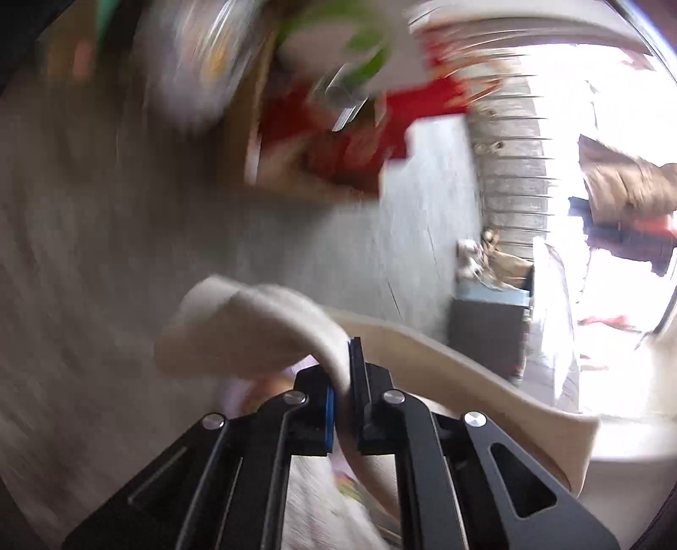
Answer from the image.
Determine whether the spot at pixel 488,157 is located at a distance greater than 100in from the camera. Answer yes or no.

no

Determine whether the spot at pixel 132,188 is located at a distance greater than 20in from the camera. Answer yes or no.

no

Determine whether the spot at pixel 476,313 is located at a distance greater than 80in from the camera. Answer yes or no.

no

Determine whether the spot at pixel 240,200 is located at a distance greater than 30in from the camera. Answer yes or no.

no

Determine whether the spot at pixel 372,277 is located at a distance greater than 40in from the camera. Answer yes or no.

no

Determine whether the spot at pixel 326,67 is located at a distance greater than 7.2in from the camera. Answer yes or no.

yes

